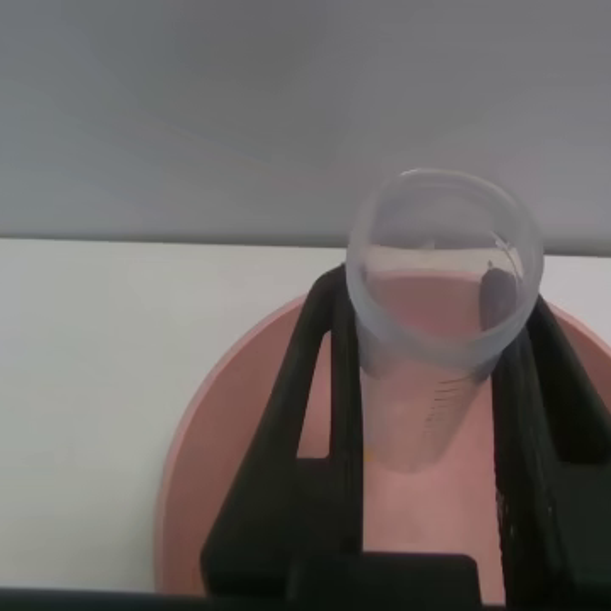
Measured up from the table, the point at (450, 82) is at 9.8 cm.
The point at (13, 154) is 5.7 cm above the table.
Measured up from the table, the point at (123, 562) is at 0.0 cm.
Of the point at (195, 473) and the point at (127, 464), the point at (127, 464) is lower.
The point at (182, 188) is 3.8 cm above the table.
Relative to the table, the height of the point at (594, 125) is 8.0 cm.
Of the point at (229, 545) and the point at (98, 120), the point at (229, 545) is higher.
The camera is 22.9 cm above the table.
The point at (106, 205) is 2.5 cm above the table.
